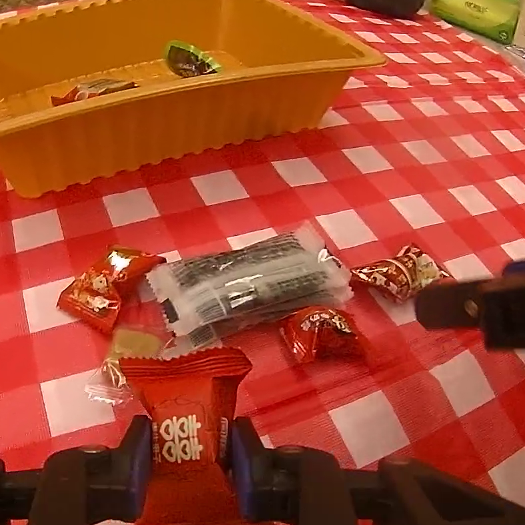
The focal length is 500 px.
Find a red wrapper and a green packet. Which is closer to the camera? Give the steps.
Red wrapper: pixel (315, 331), depth ~ 20.8 cm
Green packet: pixel (478, 0), depth ~ 53.9 cm
Compare the depths: 20.8 < 53.9
Closer to the camera: red wrapper
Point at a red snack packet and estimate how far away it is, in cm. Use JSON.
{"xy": [186, 394], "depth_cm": 14.8}
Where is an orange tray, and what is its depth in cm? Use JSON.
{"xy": [74, 36], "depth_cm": 37.1}
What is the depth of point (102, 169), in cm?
28.8
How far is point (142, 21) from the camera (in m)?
0.39
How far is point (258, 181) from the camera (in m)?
0.30
